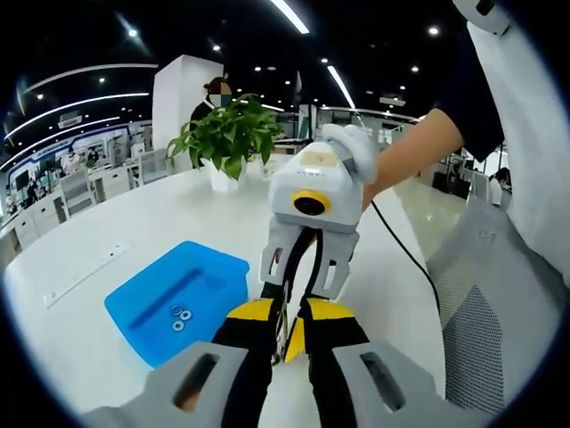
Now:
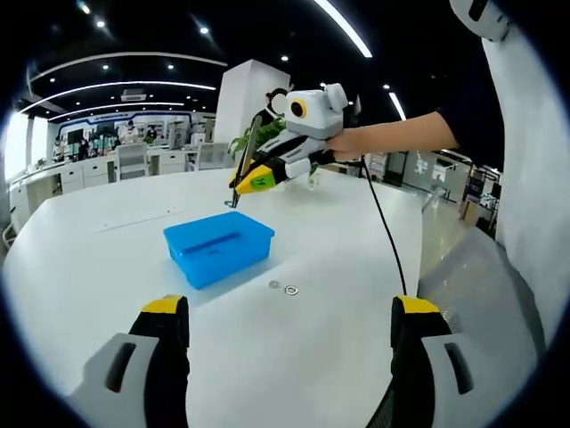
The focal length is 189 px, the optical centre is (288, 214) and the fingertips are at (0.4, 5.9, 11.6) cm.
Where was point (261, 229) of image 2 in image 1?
[229, 262]
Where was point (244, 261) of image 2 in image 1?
[218, 314]
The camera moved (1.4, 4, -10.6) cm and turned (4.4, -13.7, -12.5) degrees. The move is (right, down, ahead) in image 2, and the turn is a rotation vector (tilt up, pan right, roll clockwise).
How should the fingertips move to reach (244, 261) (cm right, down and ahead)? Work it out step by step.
Match in image 1: (218, 314)
Lens distortion: too large to triangulate
Depth ~ 29.3 cm
Right of the camera ~ -7.2 cm
Down from the camera ~ 7.7 cm
From the fingertips = (right, down, depth) - fingertips = (-7.2, 7.7, 29.3) - (0.4, 5.9, 11.6) = (-7.6, 1.8, 17.7) cm
Would the fingertips close on that exact spot? no
